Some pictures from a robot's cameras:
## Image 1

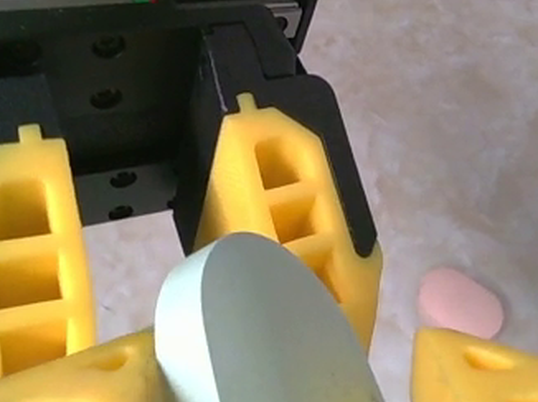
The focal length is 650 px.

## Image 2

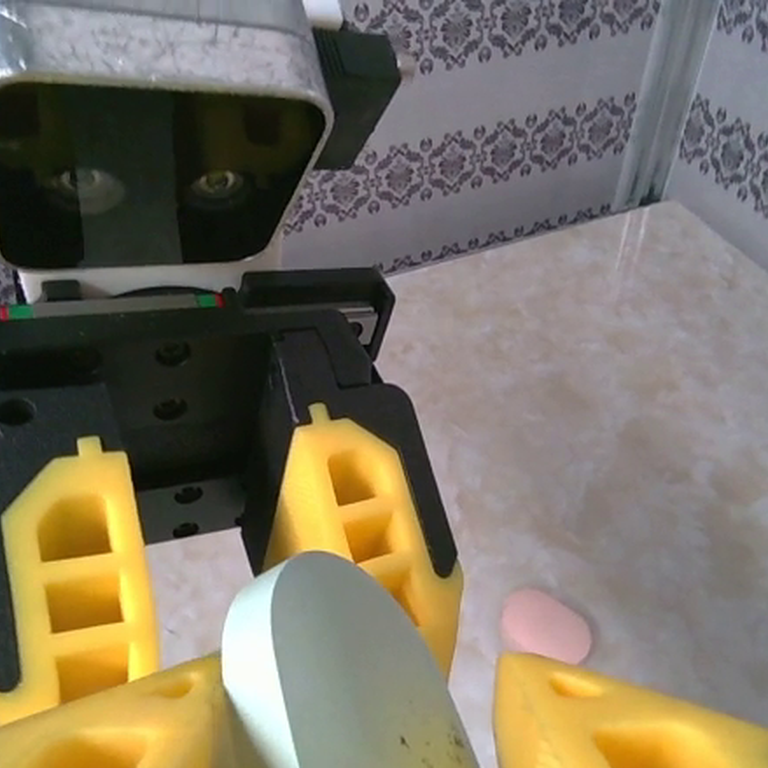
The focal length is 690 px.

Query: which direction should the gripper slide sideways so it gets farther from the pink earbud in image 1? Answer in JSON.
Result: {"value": "left"}
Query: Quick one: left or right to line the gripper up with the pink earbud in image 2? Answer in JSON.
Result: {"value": "right"}
